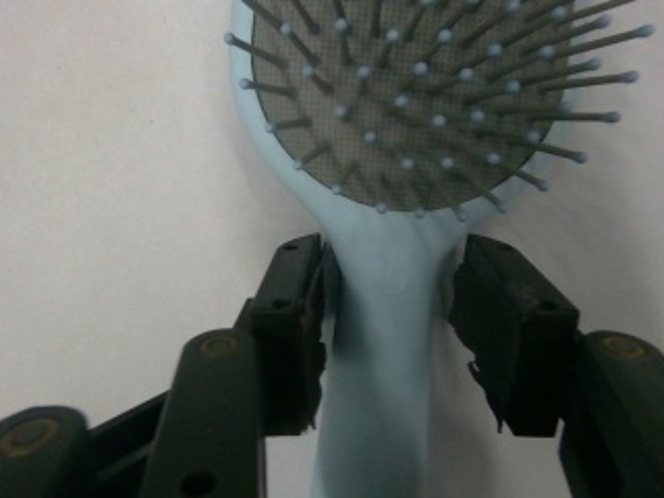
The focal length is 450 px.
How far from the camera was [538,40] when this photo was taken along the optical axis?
0.075 metres

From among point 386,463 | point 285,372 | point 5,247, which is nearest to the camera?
point 285,372

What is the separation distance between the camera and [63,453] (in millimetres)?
49

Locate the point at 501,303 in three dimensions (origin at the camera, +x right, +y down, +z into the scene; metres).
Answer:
(0.028, 0.009, 0.073)

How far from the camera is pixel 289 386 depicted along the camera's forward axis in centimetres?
7.1

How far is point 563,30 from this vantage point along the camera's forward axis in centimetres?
7.5

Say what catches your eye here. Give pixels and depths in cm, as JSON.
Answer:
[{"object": "hairbrush", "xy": [397, 156], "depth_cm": 7.9}]

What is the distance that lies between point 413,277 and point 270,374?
3.2 cm

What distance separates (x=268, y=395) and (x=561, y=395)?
46 millimetres

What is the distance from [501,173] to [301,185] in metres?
0.036

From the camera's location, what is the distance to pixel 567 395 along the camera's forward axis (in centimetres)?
6.8

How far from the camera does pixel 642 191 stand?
110 millimetres

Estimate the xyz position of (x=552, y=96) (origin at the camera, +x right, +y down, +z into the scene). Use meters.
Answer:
(0.038, -0.026, 0.076)

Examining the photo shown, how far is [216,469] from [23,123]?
103 millimetres

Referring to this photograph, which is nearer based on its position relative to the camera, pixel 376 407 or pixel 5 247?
pixel 376 407

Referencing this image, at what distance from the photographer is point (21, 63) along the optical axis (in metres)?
0.107

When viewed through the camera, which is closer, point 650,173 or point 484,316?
point 484,316

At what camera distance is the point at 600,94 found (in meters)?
0.107
